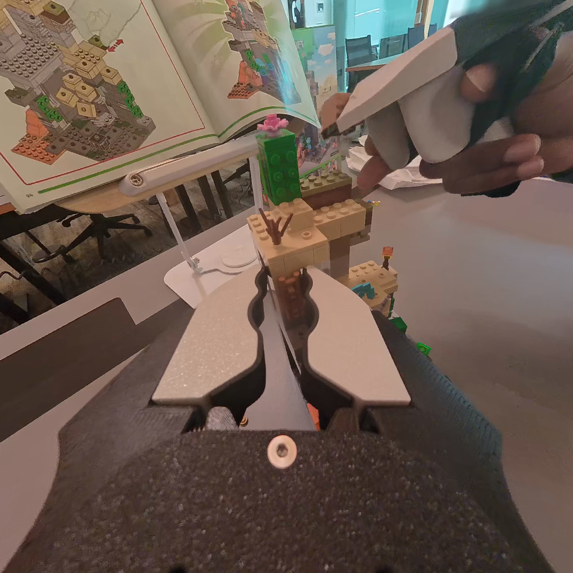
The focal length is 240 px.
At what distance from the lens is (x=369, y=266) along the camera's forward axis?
206 millimetres

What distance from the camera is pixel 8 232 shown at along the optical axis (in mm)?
1085

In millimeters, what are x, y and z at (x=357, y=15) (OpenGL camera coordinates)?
(1343, 5084, -4518)

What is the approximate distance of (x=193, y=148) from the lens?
10.06 inches

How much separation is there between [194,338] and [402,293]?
0.287 metres

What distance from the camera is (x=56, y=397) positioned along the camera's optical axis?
266 millimetres

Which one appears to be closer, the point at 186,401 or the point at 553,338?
the point at 186,401

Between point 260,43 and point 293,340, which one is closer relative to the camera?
point 293,340

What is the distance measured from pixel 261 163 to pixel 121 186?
0.184 metres

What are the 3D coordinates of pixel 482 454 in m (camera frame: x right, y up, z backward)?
(0.043, -0.037, -0.053)

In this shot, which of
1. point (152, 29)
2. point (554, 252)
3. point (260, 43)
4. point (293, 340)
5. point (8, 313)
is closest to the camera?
point (293, 340)

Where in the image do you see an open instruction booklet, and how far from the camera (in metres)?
[102, 93], 0.214 metres

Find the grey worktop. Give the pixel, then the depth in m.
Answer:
[465,294], 0.289 m

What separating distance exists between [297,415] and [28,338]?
1.307 feet

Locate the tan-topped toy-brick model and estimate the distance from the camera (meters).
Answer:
(297, 235), 0.126 meters

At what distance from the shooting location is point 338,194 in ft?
0.470

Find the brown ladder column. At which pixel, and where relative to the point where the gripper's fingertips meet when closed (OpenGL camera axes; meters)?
(289,297), offset (0.003, -0.016, 0.009)

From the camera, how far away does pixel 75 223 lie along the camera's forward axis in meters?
2.477

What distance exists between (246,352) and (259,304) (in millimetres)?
28

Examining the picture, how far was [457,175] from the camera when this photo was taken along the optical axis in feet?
0.558

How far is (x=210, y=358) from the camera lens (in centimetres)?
7.3
